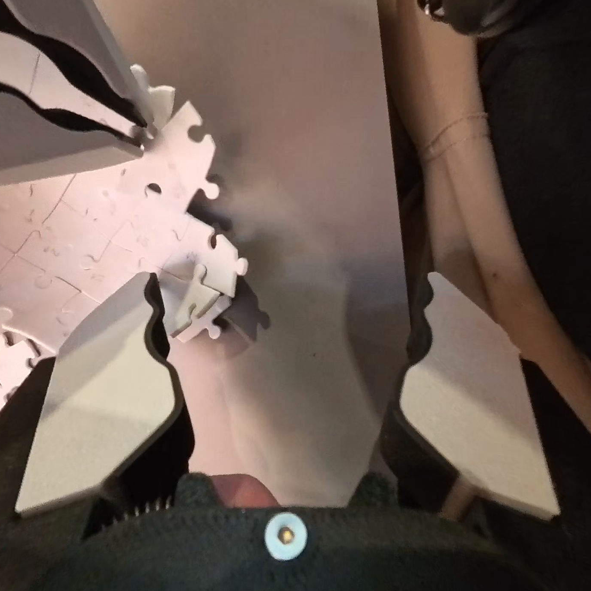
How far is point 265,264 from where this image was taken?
0.468 feet

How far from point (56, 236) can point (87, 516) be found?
4.59 inches

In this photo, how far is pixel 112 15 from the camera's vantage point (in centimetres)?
13.4

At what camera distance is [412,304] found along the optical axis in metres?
0.14

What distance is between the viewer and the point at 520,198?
0.13m

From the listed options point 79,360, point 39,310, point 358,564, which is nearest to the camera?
point 358,564

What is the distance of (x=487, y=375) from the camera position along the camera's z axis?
0.08 metres

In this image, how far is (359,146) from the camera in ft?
0.44

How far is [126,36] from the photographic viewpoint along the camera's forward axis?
13.4cm

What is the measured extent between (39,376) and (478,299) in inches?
5.82

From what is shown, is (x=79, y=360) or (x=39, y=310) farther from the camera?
(x=39, y=310)

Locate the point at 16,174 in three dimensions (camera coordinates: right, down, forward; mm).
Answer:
(-64, -28, 78)

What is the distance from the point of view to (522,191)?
126mm

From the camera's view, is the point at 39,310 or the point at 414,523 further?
the point at 39,310

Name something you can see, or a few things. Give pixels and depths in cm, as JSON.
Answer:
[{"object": "pale table", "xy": [277, 19], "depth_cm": 12.9}]

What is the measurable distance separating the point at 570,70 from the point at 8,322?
8.17 inches

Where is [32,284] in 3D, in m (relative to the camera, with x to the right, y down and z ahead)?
(-0.103, -0.004, 0.133)

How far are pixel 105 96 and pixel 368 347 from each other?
0.12 m
